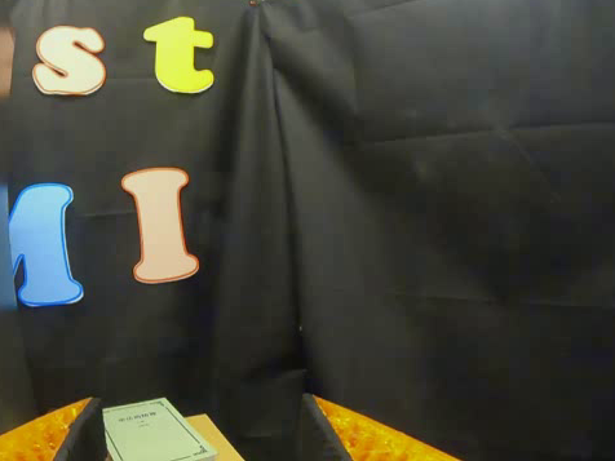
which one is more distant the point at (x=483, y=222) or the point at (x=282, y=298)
point at (x=282, y=298)
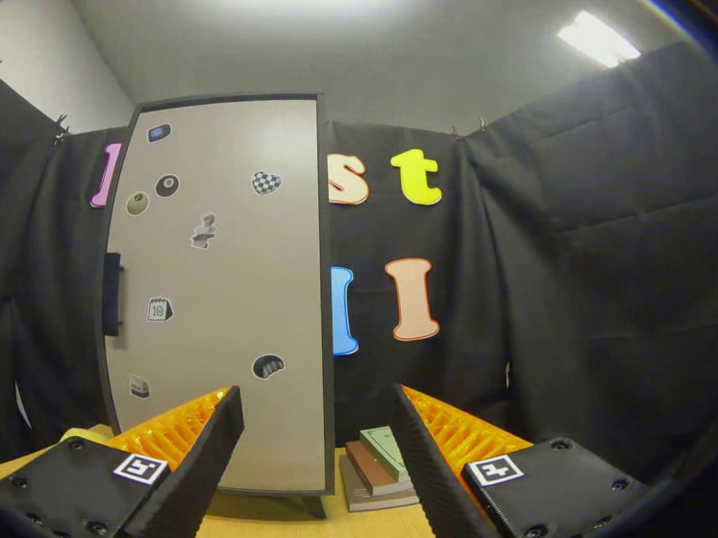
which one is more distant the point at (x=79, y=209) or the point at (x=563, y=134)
point at (x=79, y=209)
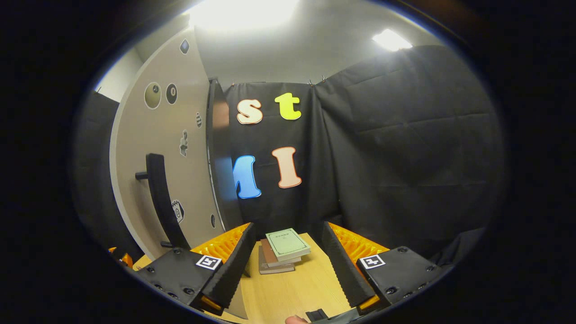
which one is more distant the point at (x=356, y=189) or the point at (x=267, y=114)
point at (x=267, y=114)
